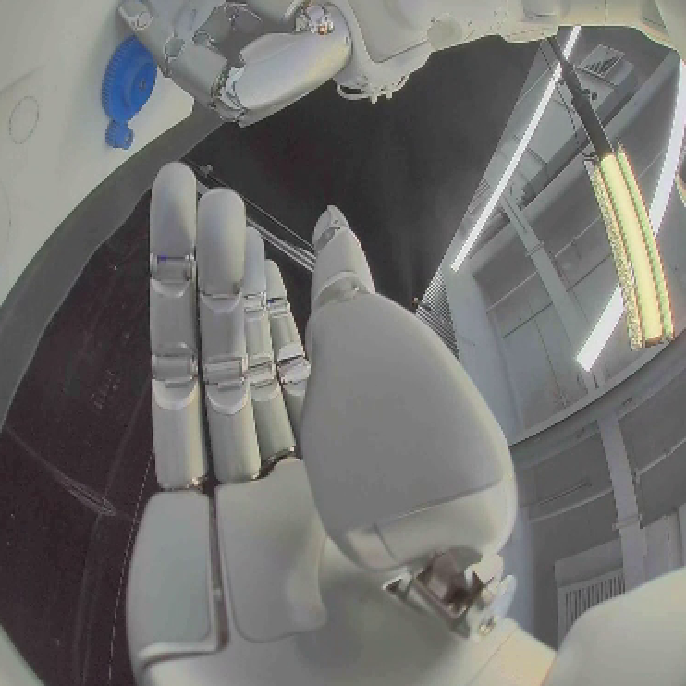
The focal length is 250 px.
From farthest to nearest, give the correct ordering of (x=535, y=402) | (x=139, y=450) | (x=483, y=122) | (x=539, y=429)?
(x=535, y=402) → (x=539, y=429) → (x=483, y=122) → (x=139, y=450)

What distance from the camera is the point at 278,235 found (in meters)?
0.915

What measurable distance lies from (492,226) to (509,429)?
7.328ft

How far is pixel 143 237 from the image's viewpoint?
608mm

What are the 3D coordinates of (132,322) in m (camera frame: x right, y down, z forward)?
(-0.586, -0.028, 0.546)

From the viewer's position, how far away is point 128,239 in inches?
22.05

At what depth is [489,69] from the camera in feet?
2.067

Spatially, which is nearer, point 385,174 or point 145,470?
point 145,470

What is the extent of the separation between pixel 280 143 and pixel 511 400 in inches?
100.08

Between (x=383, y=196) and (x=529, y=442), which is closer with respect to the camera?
(x=383, y=196)

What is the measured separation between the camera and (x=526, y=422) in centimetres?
193.7

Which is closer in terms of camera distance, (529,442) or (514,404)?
(529,442)

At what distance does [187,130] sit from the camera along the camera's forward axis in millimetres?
266

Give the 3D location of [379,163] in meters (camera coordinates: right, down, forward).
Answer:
(0.140, -0.537, 0.825)

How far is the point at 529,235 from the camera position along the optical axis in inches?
81.40

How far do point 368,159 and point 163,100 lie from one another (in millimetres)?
782

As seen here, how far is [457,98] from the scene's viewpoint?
69.8cm

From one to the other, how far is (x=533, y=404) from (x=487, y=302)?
126.5cm

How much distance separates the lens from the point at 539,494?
149.8 cm

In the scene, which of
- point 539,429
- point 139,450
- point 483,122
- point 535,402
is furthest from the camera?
point 535,402

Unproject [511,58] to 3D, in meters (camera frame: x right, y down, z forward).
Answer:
(0.707, -0.916, 0.598)

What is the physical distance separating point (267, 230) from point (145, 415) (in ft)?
2.181

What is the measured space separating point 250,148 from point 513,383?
2702 mm
